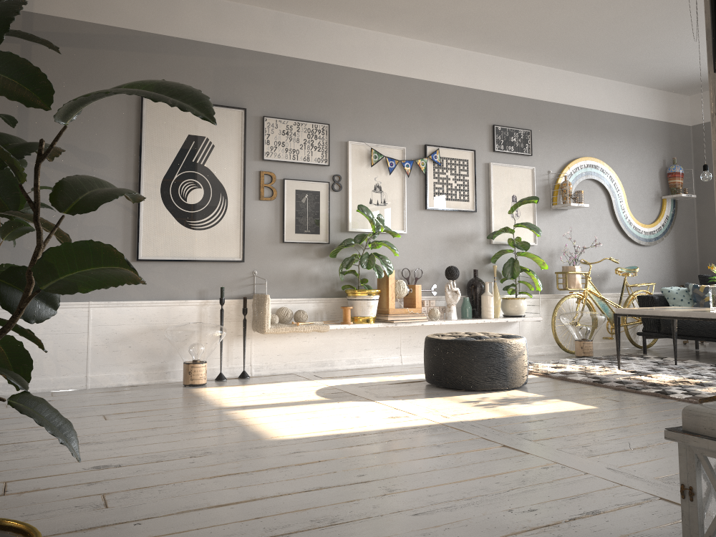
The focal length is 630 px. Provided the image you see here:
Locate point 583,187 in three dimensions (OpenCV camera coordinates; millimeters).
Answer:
(2430, -869, 6780)

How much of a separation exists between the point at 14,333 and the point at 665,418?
4034 mm

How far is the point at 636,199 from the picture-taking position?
716cm

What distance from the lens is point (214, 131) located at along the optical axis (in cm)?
490

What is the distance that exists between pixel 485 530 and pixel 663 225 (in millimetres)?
6385

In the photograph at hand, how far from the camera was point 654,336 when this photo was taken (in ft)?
20.5

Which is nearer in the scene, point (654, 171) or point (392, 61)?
point (392, 61)

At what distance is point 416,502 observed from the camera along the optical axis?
2.15 metres

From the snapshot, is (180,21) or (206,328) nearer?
(206,328)

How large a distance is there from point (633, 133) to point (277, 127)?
435 cm

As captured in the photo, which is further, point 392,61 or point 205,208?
point 392,61

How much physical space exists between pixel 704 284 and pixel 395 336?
3274 mm

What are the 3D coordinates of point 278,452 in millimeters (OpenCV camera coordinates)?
(-342, 785, 2783)

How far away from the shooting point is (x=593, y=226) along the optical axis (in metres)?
6.84

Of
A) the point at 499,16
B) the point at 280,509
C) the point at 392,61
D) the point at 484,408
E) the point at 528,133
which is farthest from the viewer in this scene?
the point at 528,133

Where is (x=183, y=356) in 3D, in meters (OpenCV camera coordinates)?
(-1.22, 0.61, 4.49)

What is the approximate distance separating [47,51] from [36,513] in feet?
11.4

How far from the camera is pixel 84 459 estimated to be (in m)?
2.69

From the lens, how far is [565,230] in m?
6.64

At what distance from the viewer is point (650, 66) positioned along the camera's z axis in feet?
21.7

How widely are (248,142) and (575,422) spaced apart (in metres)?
3.21

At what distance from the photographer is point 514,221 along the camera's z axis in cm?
629

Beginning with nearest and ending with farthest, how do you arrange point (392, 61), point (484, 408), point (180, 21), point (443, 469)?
point (443, 469), point (484, 408), point (180, 21), point (392, 61)
